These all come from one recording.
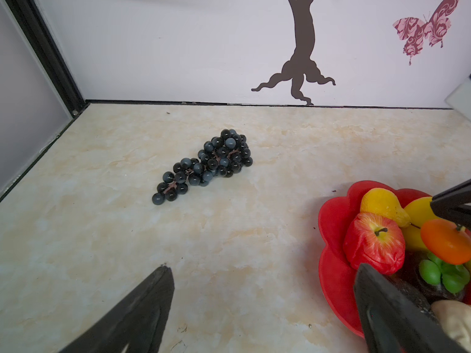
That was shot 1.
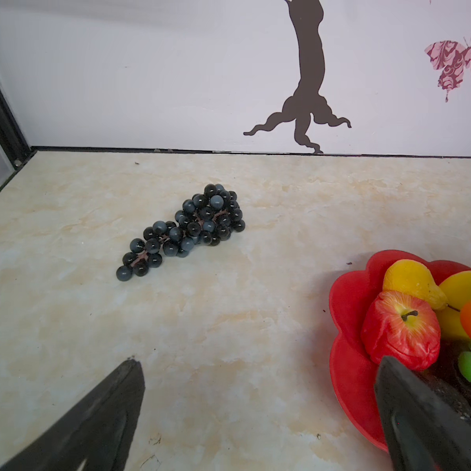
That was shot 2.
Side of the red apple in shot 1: right.
